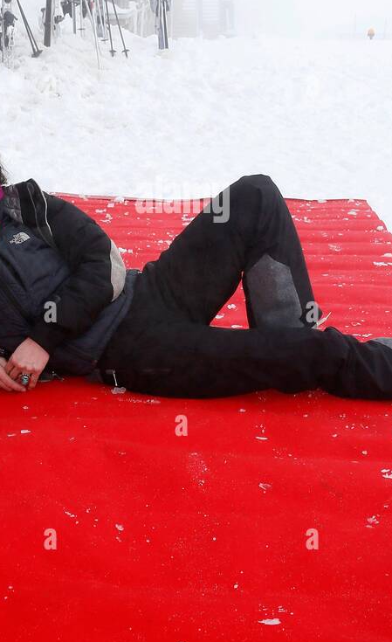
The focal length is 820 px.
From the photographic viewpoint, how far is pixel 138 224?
4.07 meters

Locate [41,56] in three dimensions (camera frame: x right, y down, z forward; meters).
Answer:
(-1.55, -2.65, 8.03)

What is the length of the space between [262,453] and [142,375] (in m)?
0.41

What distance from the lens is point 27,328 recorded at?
2040 millimetres

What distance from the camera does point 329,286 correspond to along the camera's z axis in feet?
10.2

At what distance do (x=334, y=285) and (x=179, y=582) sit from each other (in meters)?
1.89

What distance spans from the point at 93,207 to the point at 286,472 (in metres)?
3.08

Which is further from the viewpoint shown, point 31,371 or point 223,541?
point 31,371

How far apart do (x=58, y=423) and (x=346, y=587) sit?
77 centimetres

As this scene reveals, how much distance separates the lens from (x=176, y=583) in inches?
55.0

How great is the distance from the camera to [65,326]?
1.97 metres

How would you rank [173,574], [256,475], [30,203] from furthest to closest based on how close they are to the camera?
1. [30,203]
2. [256,475]
3. [173,574]

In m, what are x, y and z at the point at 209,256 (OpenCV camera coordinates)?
(0.03, -0.17, 2.11)

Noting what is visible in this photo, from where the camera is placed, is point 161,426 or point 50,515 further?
point 161,426

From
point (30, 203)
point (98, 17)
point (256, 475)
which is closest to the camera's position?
point (256, 475)

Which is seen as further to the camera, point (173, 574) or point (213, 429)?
point (213, 429)

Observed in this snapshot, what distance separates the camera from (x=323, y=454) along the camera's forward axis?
182 cm

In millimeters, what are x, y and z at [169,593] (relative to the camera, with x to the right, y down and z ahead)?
(-42, 430, 1357)

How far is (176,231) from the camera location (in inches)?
155

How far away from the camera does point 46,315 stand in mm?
1971

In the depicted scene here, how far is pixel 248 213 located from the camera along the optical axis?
206cm

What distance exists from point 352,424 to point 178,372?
43 centimetres

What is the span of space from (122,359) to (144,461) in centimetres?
39
